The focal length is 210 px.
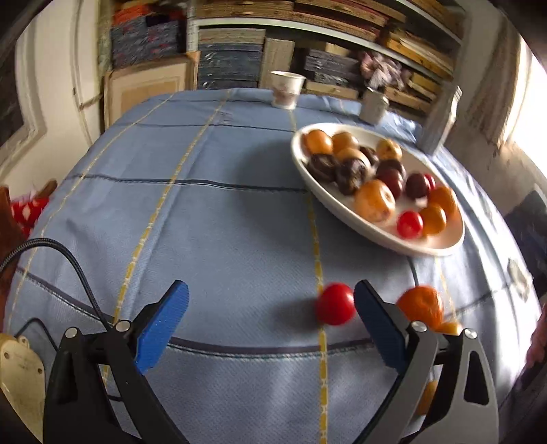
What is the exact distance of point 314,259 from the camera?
0.176m

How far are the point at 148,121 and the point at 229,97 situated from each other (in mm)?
212

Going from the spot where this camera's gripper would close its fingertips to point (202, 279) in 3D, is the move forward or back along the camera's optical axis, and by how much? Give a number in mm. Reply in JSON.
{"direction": "forward", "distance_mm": 22}

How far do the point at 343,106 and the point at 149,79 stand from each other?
111.2 centimetres

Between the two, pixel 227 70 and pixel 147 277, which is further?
pixel 227 70

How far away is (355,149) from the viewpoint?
9.41 inches

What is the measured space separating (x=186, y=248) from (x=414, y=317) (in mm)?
189

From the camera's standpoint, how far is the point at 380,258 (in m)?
0.183

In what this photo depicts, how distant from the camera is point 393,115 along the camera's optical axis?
520 millimetres

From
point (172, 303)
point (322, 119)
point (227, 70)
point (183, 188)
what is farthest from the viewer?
point (227, 70)

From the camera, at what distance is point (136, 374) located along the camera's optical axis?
0.137 feet

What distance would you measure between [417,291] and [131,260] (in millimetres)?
236

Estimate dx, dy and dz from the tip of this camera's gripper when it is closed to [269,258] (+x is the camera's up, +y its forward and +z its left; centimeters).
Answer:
(0.7, 4.2, 0.1)

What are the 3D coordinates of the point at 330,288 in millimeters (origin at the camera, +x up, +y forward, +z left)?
(-44, 136, -41)

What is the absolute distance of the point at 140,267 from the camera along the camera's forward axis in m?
0.149

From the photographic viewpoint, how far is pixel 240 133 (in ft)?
1.025

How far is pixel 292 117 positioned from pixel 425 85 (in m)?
1.374

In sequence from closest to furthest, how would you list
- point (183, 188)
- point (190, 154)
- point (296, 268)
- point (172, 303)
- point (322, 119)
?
1. point (172, 303)
2. point (296, 268)
3. point (183, 188)
4. point (190, 154)
5. point (322, 119)

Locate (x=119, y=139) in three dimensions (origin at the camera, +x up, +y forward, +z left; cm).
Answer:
(14.7, 27.1, 26.0)

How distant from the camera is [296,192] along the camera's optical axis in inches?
9.11

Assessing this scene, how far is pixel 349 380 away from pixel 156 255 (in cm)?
18.0

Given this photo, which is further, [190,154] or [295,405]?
[190,154]

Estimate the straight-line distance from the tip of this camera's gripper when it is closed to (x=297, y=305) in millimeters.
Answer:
37

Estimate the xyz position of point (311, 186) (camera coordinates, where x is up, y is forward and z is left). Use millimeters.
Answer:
(36, 190, -38)

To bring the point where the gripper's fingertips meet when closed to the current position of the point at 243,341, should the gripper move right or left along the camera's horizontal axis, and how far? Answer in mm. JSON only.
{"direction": "left", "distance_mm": 18}

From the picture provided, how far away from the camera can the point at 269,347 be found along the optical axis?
0.411 ft

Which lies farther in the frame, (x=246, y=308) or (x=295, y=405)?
(x=246, y=308)
